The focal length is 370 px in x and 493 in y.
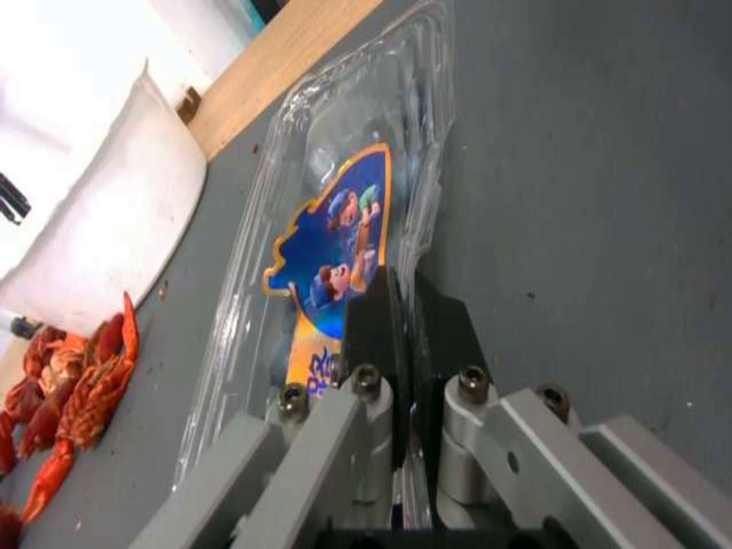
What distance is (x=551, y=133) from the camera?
5.59 inches

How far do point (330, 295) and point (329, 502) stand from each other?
94 mm

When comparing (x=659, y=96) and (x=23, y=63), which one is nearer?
(x=659, y=96)

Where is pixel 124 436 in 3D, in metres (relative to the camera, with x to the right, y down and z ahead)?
(-0.162, 0.080, 0.245)

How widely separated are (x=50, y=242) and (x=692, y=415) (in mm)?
357

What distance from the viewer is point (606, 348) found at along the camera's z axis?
10.0 centimetres

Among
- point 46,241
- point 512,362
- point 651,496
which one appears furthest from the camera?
point 46,241

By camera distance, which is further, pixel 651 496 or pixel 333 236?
pixel 333 236

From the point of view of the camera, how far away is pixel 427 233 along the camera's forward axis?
0.152m

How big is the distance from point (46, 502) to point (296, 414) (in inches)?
11.70

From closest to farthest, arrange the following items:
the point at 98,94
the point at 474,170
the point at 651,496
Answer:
the point at 651,496 → the point at 474,170 → the point at 98,94

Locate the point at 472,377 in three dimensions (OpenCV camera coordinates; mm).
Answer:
(25, 18, 88)

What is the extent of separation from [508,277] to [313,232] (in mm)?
90

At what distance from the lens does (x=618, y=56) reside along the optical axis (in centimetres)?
13.9

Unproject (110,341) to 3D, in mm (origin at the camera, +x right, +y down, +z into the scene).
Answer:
(-216, 40, 307)

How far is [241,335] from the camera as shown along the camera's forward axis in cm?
21.3

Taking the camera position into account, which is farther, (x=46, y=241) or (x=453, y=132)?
(x=46, y=241)

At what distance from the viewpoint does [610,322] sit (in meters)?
0.102

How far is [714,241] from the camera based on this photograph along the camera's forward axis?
0.314 feet

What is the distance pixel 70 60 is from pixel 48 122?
0.173 meters

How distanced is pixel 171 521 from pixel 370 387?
0.043 metres

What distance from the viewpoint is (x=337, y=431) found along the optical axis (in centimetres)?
7.2

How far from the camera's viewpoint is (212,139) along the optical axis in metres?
0.428
